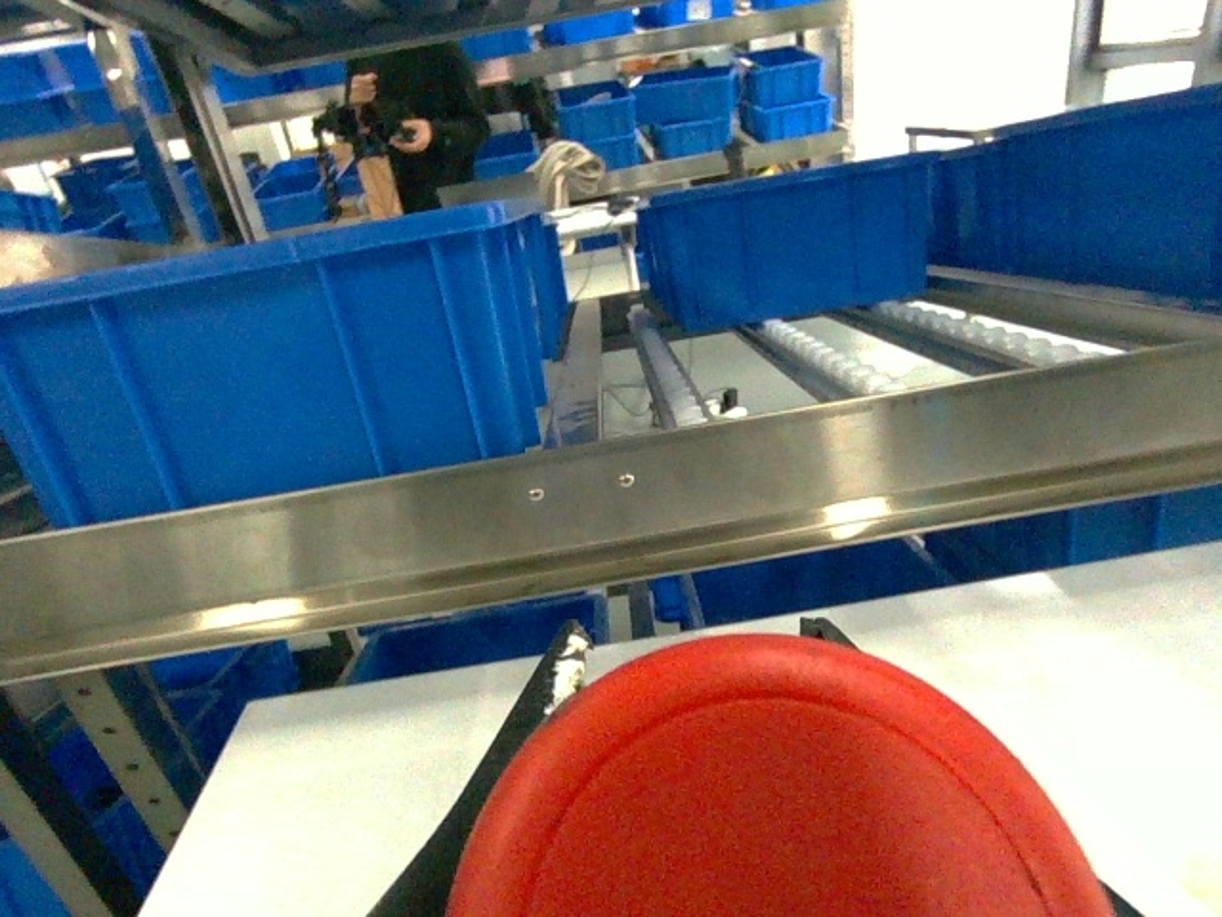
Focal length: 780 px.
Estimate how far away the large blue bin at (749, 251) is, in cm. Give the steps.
Real span ≈ 34.0 cm
Endpoints: (650, 269), (927, 221)
Span in pixels = sqrt((927 - 650)^2 + (269 - 221)^2) = 281 px
Depth = focal length * real span / span in pixels = 780 * 34.0 / 281 = 94.4 cm
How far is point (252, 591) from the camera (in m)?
0.493
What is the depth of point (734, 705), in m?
0.078
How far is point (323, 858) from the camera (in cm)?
46.1
